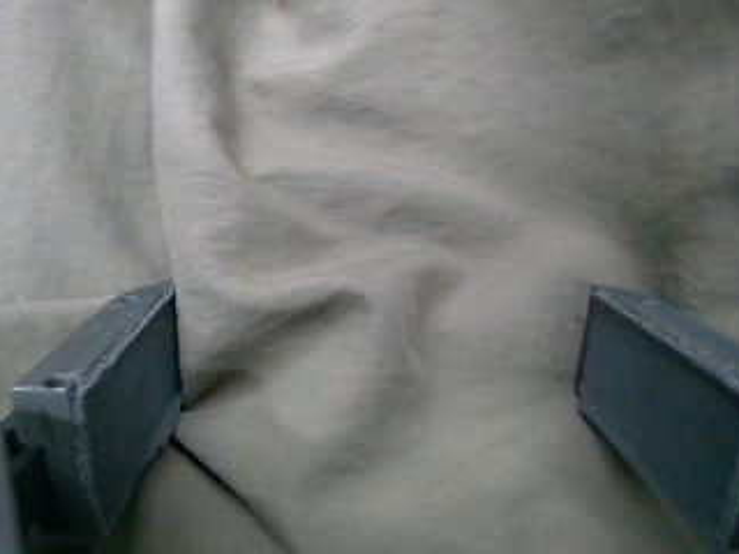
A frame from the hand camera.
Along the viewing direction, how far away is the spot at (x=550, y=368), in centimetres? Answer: 10.5 cm
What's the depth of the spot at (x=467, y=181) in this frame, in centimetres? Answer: 12.3 cm
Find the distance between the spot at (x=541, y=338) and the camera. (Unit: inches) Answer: 4.2 in
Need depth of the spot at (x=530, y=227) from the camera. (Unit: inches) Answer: 4.7 in
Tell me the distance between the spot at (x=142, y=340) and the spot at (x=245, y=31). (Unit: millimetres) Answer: 104 mm
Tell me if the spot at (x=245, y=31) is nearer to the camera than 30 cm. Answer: Yes
